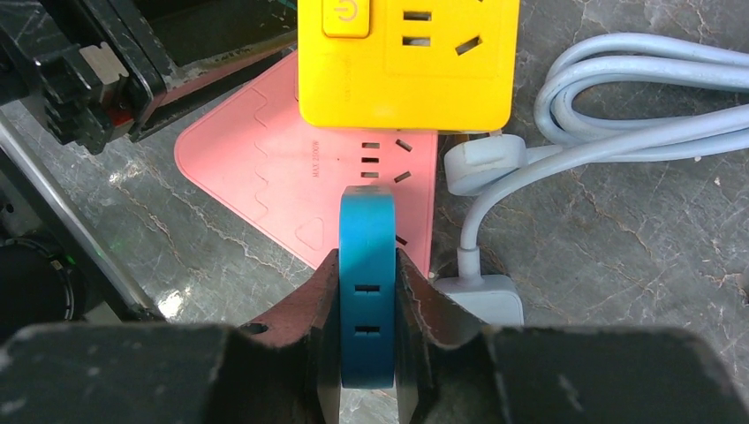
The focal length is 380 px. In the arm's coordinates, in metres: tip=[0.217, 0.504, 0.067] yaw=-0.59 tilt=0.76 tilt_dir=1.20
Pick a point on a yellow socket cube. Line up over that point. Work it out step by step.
Yellow socket cube: at (406, 62)
Where the gripper would land: (391, 229)
Error right in the image ~ 0.018 m
Error up in the image ~ 0.063 m
Image right, in the arm's axes = (cos(yaw), sin(yaw)) = (cos(-0.59), sin(-0.59)) = (0.831, -0.556)
Image up, in the arm's axes = (-sin(yaw), cos(yaw)) = (0.556, 0.831)
Move = error right * image right + error up * image up = 0.018 * (0.831, -0.556) + 0.063 * (0.556, 0.831) = (0.050, 0.042) m
Goal = tip + move = (0.217, 0.504) + (0.050, 0.042) = (0.267, 0.546) m
Length of the move = sqrt(0.050**2 + 0.042**2) = 0.065 m
Lined up to begin with (within 0.02 m)? 0.065 >= 0.02, so no
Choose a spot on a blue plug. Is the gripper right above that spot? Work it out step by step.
Blue plug: at (367, 300)
Where the gripper would land: (391, 229)
Error right in the image ~ 0.007 m (as if seen from straight overhead; perspective puts the point's pixel left of the landing spot)
Error up in the image ~ -0.005 m
Image right, in the arm's axes = (cos(yaw), sin(yaw)) = (cos(-0.59), sin(-0.59)) = (0.831, -0.556)
Image up, in the arm's axes = (-sin(yaw), cos(yaw)) = (0.556, 0.831)
Move = error right * image right + error up * image up = 0.007 * (0.831, -0.556) + (-0.005) * (0.556, 0.831) = (0.003, -0.008) m
Goal = tip + move = (0.217, 0.504) + (0.003, -0.008) = (0.220, 0.496) m
Length of the move = sqrt(0.003**2 + (-0.008)**2) = 0.009 m
Lined up (within 0.02 m)? 0.009 < 0.02, so yes
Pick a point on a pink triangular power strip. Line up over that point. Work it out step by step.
Pink triangular power strip: at (274, 177)
Where the gripper would land: (391, 229)
Error right in the image ~ -0.046 m
Error up in the image ~ 0.029 m
Image right, in the arm's axes = (cos(yaw), sin(yaw)) = (cos(-0.59), sin(-0.59)) = (0.831, -0.556)
Image up, in the arm's axes = (-sin(yaw), cos(yaw)) = (0.556, 0.831)
Move = error right * image right + error up * image up = -0.046 * (0.831, -0.556) + 0.029 * (0.556, 0.831) = (-0.022, 0.050) m
Goal = tip + move = (0.217, 0.504) + (-0.022, 0.050) = (0.195, 0.554) m
Length of the move = sqrt((-0.022)**2 + 0.050**2) = 0.055 m
Lined up to begin with (within 0.02 m)? 0.055 >= 0.02, so no
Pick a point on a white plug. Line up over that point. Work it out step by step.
White plug: at (477, 159)
Where the gripper would land: (391, 229)
Error right in the image ~ 0.040 m
Error up in the image ~ 0.037 m
Image right, in the arm's axes = (cos(yaw), sin(yaw)) = (cos(-0.59), sin(-0.59)) = (0.831, -0.556)
Image up, in the arm's axes = (-sin(yaw), cos(yaw)) = (0.556, 0.831)
Move = error right * image right + error up * image up = 0.040 * (0.831, -0.556) + 0.037 * (0.556, 0.831) = (0.054, 0.009) m
Goal = tip + move = (0.217, 0.504) + (0.054, 0.009) = (0.271, 0.513) m
Length of the move = sqrt(0.054**2 + 0.009**2) = 0.055 m
Lined up to begin with (within 0.02 m)? 0.055 >= 0.02, so no
